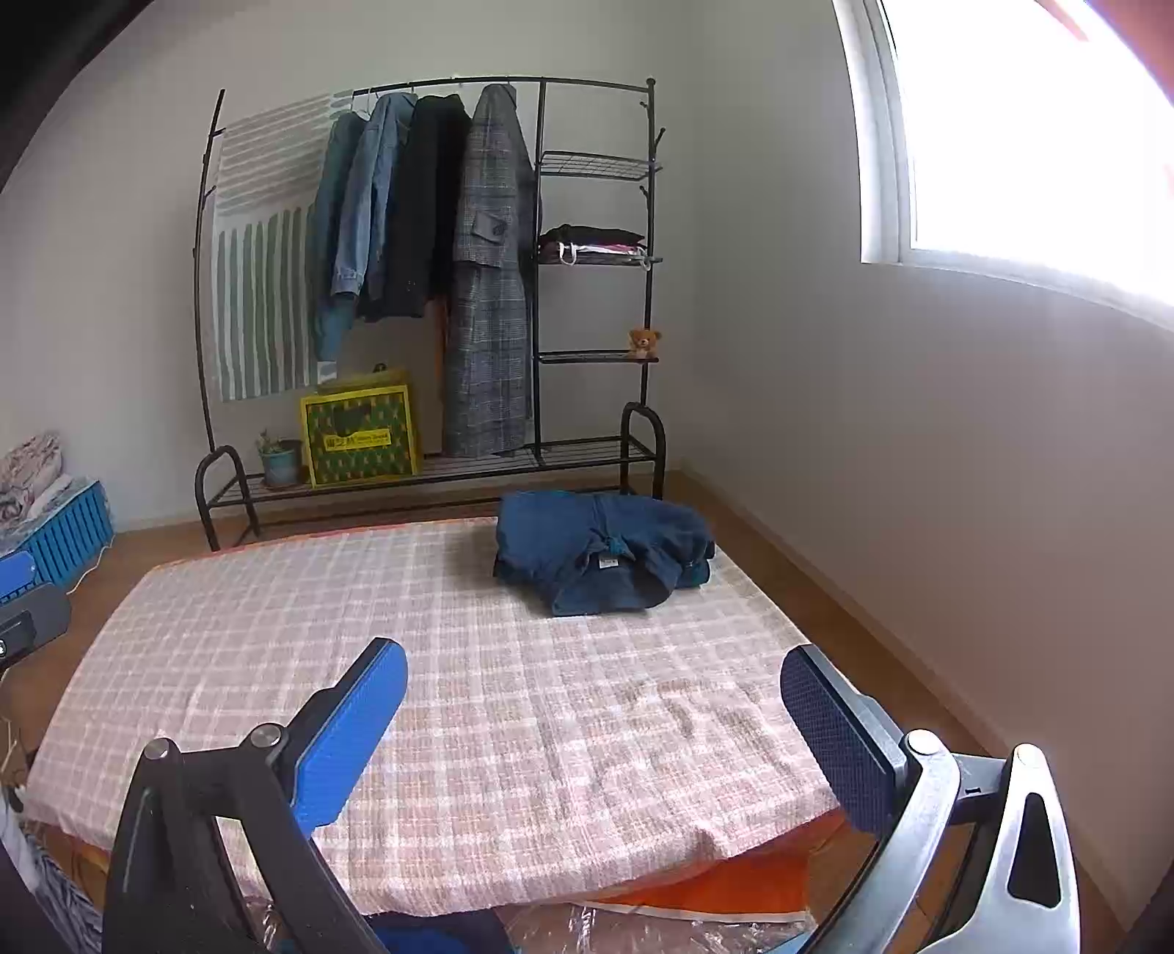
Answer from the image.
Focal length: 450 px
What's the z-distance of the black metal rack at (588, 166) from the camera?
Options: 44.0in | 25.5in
44.0in
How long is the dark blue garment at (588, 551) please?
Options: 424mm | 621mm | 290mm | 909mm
290mm
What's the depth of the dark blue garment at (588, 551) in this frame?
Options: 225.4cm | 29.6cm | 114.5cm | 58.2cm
58.2cm
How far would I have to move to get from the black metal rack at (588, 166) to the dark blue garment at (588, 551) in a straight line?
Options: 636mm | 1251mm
1251mm
